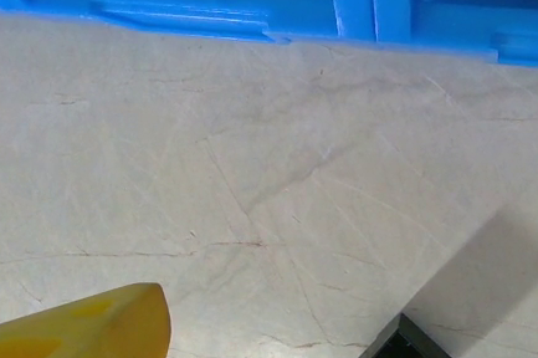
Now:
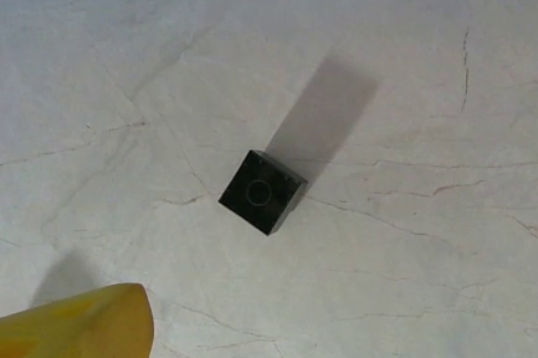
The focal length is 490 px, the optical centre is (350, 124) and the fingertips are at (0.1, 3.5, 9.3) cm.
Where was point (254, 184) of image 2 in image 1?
out of view
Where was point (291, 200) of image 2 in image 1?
out of view
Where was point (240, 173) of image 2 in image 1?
[381, 353]
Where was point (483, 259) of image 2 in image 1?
out of view
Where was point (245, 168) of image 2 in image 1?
[388, 348]
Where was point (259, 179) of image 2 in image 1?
out of view
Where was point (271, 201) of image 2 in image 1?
out of view
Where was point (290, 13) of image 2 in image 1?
[459, 146]
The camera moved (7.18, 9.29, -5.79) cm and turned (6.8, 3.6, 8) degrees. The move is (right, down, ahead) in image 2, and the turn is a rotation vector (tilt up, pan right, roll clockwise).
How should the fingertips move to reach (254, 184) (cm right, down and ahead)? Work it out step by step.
Same point in image 1: out of view, so can't triangulate
Estimated depth ~ 24.9 cm
Right of the camera = (x - centre x) * depth / focal length = (254 - 350) * 24.9 / 490 = -4.9 cm
Down from the camera = (y - centre y) * depth / focal length = (184 - 124) * 24.9 / 490 = 3.0 cm
Offset = (right, down, depth) - fingertips = (-4.9, 3.0, 24.9) - (0.1, 3.5, 9.3) = (-5.0, -0.5, 15.6) cm
Would closing now pinch that exact spot? no
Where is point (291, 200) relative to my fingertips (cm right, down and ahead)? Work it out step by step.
Same point in image 1: out of view, so can't triangulate
Estimated depth ~ 25.0 cm
Right of the camera = (x - centre x) * depth / focal length = (291 - 350) * 25.0 / 490 = -3.0 cm
Down from the camera = (y - centre y) * depth / focal length = (200 - 124) * 25.0 / 490 = 3.9 cm
Offset = (right, down, depth) - fingertips = (-3.0, 3.9, 25.0) - (0.1, 3.5, 9.3) = (-3.1, 0.4, 15.7) cm
Would closing now pinch that exact spot? no
